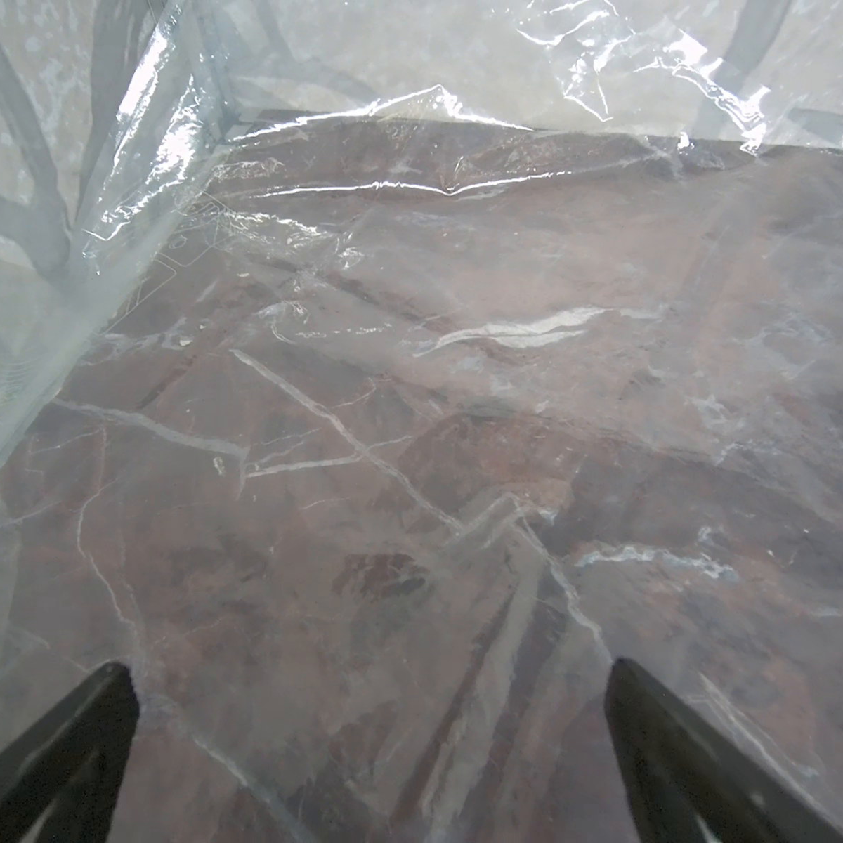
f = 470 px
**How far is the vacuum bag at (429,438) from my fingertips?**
12.0 cm

